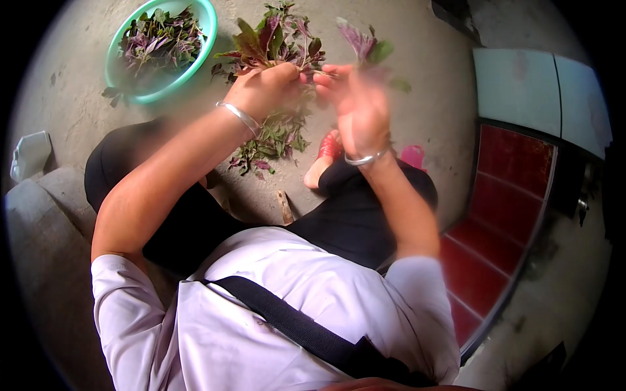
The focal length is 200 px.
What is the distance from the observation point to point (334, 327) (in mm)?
159

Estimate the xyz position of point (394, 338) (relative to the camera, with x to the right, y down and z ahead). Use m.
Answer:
(0.082, 0.143, 0.146)

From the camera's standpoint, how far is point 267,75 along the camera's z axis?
0.564 ft

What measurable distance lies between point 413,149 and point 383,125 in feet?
2.446

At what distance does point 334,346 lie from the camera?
0.441ft

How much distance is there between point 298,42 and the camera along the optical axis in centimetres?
53.9

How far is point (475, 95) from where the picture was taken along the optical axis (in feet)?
3.375

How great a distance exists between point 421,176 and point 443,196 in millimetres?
1005

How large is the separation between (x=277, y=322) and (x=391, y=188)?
0.718 feet

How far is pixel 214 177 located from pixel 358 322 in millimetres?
588

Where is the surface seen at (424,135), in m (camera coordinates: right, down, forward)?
(0.602, -0.311, 0.919)

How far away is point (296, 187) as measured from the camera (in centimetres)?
72.5

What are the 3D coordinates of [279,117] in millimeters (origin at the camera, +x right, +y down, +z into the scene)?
(-101, -241, 602)

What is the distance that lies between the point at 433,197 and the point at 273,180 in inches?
19.78

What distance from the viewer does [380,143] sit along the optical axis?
0.751ft

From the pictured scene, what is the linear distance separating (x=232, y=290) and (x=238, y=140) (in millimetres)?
156

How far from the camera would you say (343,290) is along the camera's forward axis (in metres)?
0.191

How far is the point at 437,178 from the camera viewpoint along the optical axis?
1.059 m
